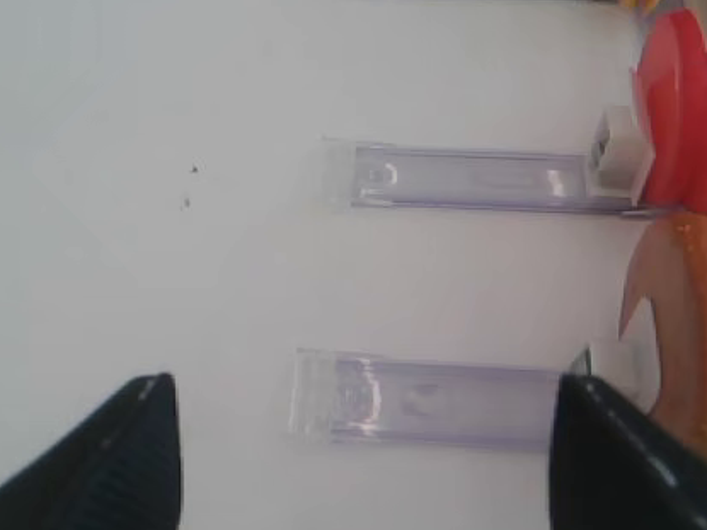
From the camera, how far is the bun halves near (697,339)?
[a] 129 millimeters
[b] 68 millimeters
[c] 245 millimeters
[c] 245 millimeters
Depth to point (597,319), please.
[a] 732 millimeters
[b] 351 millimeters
[b] 351 millimeters
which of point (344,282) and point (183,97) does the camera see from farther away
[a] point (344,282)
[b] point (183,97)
[b] point (183,97)
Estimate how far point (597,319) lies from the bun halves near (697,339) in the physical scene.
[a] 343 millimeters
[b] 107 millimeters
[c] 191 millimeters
[b] 107 millimeters
